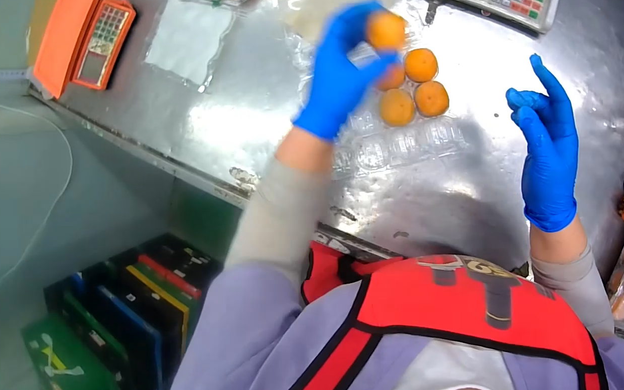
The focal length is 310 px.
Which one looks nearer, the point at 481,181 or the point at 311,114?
the point at 311,114

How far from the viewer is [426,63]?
0.387 metres

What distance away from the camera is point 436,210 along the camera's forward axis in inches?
17.96

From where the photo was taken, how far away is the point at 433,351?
0.648ft

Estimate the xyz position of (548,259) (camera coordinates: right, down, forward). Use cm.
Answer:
(25.2, 7.1, 25.6)

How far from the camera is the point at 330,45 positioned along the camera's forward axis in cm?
29.7

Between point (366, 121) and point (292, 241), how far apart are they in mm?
225

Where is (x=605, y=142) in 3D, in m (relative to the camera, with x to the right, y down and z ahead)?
(0.488, -0.088, 0.336)

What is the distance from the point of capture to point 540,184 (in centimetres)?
23.0

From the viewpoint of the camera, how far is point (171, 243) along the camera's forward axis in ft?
4.968

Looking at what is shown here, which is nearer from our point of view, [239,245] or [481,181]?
[239,245]

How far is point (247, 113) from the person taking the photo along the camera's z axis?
1.684ft

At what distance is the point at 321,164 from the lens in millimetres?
330

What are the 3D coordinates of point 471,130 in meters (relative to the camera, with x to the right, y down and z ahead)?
(0.244, -0.100, 0.423)

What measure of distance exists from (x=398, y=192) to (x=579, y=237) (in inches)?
11.13

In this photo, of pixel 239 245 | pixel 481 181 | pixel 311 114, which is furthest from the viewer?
pixel 481 181

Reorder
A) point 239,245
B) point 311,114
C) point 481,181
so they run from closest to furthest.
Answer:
point 311,114 → point 239,245 → point 481,181

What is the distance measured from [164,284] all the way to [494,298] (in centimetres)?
134.0

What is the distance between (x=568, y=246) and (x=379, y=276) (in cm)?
20.5

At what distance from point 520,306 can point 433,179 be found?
0.893 feet

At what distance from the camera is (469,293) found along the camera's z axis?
22.9 centimetres

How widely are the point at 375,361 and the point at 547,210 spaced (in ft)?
0.693
